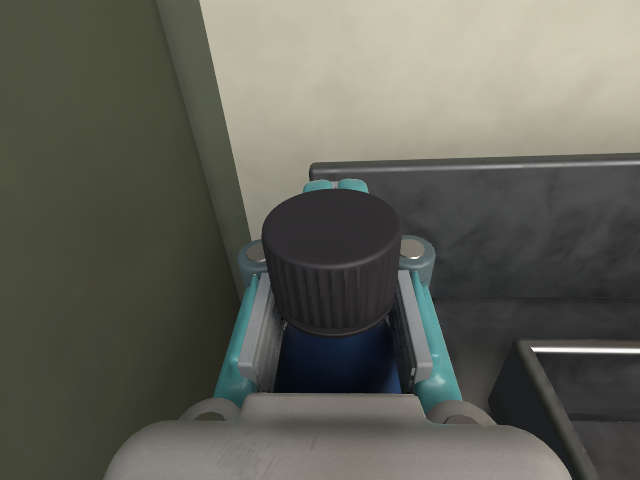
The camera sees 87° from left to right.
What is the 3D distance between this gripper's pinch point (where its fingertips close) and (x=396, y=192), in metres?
0.36

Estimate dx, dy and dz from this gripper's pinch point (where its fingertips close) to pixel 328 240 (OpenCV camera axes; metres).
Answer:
(-0.004, 0.008, -0.061)

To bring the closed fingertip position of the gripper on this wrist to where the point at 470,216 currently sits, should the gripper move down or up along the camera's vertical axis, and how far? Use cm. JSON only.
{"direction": "up", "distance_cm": 2.6}

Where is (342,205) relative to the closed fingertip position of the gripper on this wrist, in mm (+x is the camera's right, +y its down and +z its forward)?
(-1, -1, -49)

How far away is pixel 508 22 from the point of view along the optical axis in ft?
2.96

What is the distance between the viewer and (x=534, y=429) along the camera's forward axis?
0.32 m

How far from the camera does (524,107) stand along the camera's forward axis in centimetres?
102.3

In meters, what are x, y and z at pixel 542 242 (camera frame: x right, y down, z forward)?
(0.335, 0.004, 0.509)

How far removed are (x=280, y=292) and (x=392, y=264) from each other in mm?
28

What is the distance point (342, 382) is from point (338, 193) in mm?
53

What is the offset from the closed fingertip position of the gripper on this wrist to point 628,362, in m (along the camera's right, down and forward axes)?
(0.318, 0.136, 0.219)

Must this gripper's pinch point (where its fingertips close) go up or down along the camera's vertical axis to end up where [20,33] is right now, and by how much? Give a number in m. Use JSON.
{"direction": "up", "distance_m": 0.320}

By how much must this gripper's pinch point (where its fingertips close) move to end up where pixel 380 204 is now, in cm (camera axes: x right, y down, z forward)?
(0.9, -0.1, -5.0)

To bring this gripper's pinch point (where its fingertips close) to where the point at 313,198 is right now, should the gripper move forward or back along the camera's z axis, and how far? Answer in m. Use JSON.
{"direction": "back", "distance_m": 0.045}

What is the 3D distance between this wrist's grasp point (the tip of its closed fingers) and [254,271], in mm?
48

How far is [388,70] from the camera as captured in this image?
98.6 cm

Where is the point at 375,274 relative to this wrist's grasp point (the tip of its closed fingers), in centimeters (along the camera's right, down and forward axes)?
(0.6, 1.5, -6.2)

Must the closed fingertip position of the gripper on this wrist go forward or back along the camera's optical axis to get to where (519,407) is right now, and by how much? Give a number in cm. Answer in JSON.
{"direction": "forward", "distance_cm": 21.6}

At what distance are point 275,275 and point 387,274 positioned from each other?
2.6cm

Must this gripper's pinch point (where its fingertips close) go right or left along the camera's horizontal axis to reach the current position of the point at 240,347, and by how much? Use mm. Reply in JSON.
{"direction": "left", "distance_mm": 25}
